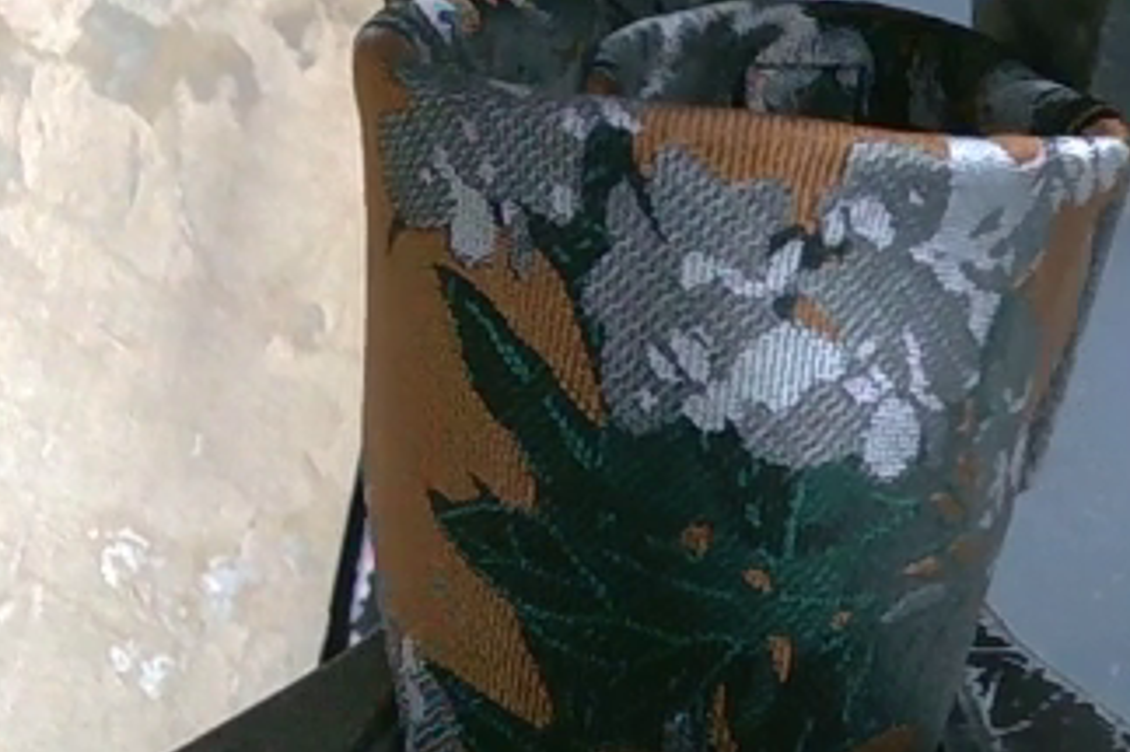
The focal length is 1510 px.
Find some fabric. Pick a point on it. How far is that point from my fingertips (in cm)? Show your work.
Where the fingertips would meet: pixel (713, 560), depth ≈ 14.8 cm
Fabric: pixel (732, 253), depth ≈ 7.7 cm
Ahead = object depth - fingertip depth = 7.7 - 14.8 = -7.1 cm
Right of the fingertips ≈ 0.5 cm
Down from the fingertips ≈ -2.8 cm
Total distance = sqrt(ahead^2 + right^2 + down^2) = sqrt((-7.1)^2 + 0.5^2 + (-2.8)^2) = 7.6 cm
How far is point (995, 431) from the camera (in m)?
0.09
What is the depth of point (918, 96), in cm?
11.6
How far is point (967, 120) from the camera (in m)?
0.12
